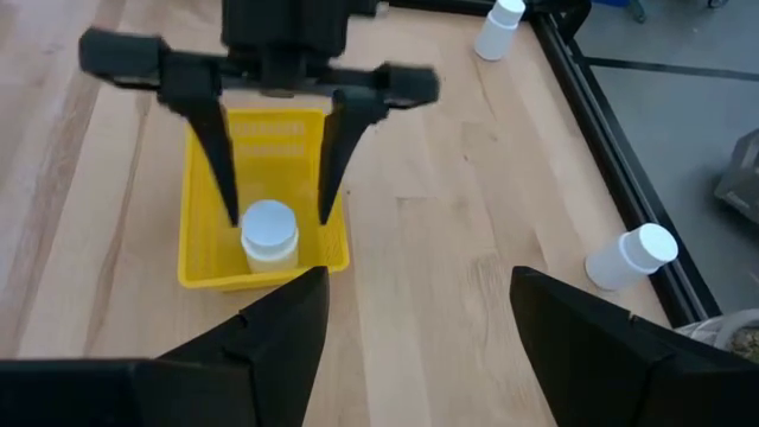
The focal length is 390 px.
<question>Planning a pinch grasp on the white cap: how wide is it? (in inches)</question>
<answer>1.4</answer>
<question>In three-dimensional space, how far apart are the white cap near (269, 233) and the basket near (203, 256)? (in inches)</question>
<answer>3.0</answer>
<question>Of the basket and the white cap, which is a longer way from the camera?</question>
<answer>basket</answer>
